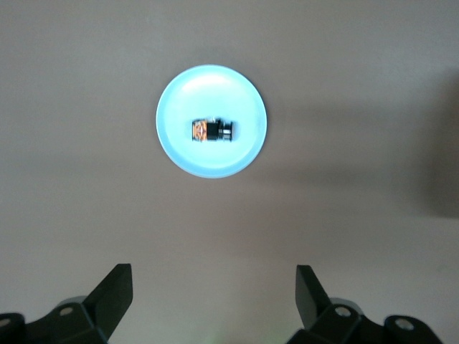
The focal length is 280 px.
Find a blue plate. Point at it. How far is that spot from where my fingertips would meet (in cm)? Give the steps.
Where the fingertips would meet: at (214, 280), depth ≈ 16.4 cm
Blue plate: at (176, 137), depth ≈ 48.3 cm
Ahead = object depth - fingertip depth = 48.3 - 16.4 = 31.9 cm
Right of the fingertips ≈ -8.5 cm
Down from the fingertips ≈ -12.8 cm
Distance = √(ahead² + right² + down²) = √(31.9² + (-8.5)² + (-12.8)²) = 35.4 cm
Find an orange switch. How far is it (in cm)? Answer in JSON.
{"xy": [212, 131], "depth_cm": 45.4}
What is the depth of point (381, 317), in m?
0.585
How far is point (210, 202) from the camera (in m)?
0.524
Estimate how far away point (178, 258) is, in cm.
56.6
